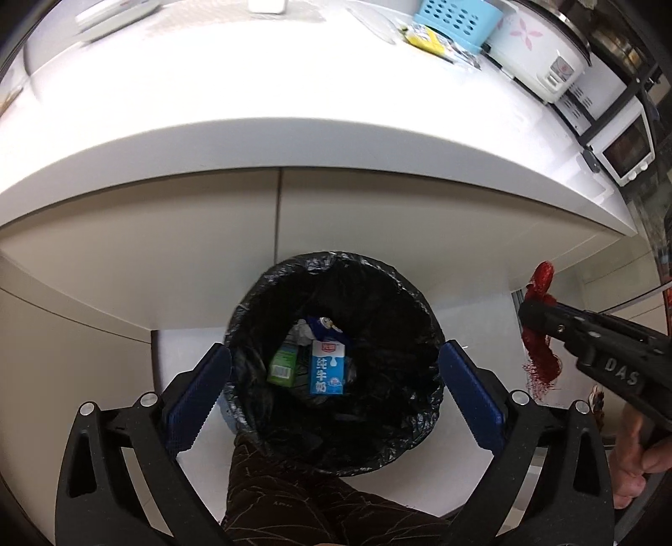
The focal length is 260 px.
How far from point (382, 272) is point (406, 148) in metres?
0.206

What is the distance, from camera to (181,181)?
0.157 meters

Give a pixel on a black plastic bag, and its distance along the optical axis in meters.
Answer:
[402,289], 0.334 meters

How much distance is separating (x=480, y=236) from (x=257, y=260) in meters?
0.312

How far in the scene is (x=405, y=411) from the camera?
301mm

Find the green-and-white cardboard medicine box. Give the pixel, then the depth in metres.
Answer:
(282, 366), 0.449 metres

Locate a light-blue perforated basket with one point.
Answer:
(457, 18)

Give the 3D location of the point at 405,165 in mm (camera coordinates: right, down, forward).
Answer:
(47, -73, 155)

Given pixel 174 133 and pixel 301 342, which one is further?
pixel 301 342

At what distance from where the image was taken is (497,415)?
0.059 metres

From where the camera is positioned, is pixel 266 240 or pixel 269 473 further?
pixel 269 473

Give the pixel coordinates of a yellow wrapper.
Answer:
(424, 37)

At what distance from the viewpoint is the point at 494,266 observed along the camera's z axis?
512 mm

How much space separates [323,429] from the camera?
1.152 ft

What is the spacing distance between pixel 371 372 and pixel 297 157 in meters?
0.395

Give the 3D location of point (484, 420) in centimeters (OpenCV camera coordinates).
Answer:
(4.9, 4.7, 6.4)

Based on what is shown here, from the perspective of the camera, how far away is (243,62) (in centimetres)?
12.4

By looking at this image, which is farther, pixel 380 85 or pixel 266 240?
pixel 266 240

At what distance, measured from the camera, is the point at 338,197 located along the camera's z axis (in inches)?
8.50

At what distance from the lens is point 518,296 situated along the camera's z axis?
3.804 ft

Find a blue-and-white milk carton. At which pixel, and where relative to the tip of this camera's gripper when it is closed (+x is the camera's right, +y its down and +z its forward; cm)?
(326, 370), offset (-1.3, 14.9, 35.2)

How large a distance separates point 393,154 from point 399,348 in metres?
0.300

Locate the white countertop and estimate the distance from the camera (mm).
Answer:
[251, 139], 118 mm
